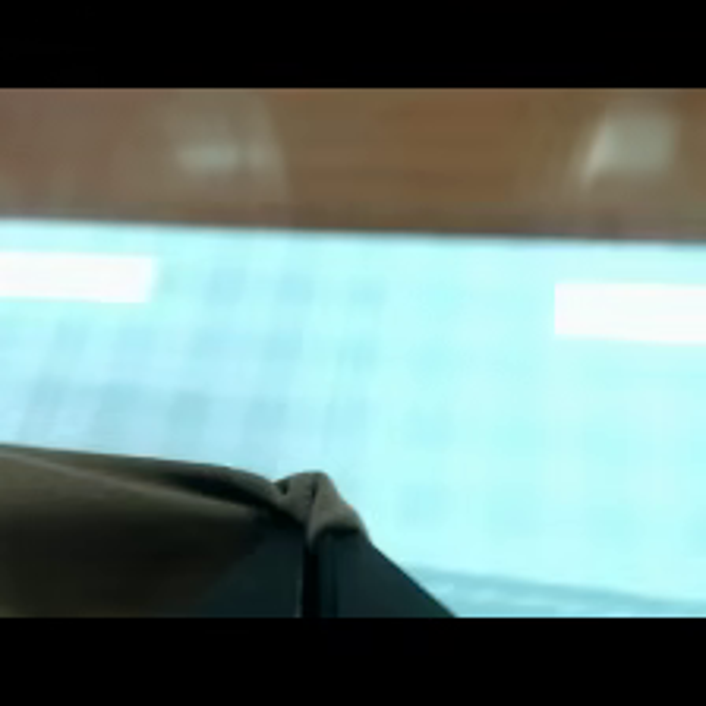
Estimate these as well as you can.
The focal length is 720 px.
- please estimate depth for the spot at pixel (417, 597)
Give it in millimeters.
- 140 mm
